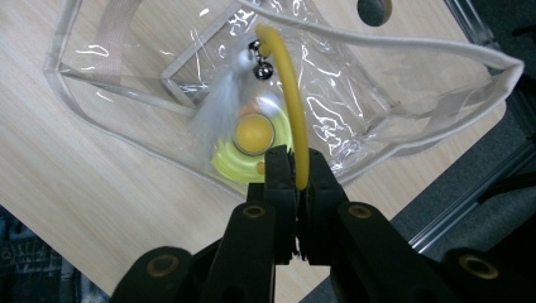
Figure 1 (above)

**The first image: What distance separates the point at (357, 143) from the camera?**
Approximately 14.9 inches.

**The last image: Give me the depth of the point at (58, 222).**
Approximately 13.4 inches.

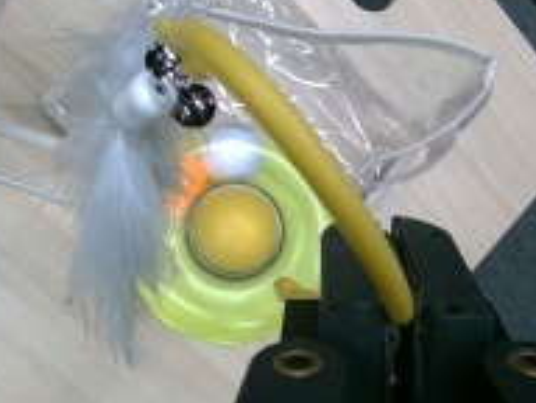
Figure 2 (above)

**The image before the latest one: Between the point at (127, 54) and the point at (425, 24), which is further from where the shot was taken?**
The point at (425, 24).

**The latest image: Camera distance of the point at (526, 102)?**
Approximately 22.1 inches.

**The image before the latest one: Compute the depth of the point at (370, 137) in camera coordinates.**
Approximately 14.9 inches.

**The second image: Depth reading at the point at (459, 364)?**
Approximately 3.0 inches.

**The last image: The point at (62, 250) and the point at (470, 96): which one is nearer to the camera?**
The point at (470, 96).

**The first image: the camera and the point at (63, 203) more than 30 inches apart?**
No.

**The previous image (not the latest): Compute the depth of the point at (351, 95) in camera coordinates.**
Approximately 14.6 inches.

